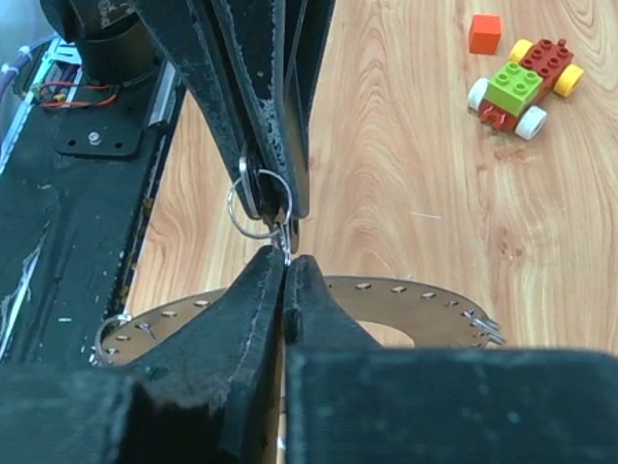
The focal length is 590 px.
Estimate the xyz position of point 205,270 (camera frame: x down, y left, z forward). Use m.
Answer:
(0.028, 0.075, 0.435)

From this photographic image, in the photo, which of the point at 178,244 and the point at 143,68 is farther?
the point at 143,68

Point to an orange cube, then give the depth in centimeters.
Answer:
(483, 33), 52.3 centimeters

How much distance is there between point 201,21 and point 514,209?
0.375 m

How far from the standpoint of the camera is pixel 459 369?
0.034m

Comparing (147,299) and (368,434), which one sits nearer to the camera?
(368,434)

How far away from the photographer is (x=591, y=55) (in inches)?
21.16

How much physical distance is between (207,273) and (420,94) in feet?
0.804

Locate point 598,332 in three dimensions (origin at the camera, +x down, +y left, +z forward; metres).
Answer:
(0.068, -0.197, 0.405)

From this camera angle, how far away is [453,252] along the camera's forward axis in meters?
0.438

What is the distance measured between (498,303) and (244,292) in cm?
33.9

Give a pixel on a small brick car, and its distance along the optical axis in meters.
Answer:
(525,83), 0.459 meters

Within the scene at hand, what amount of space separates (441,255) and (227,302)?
13.66 inches

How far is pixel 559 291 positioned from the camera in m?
0.421

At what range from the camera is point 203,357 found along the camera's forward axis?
8.4 cm

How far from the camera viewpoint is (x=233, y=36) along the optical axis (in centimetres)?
13.1

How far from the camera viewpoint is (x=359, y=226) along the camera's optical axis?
45.0 centimetres

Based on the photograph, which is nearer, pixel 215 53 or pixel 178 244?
pixel 215 53

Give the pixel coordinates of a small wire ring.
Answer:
[260, 204]

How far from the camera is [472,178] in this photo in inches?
18.54
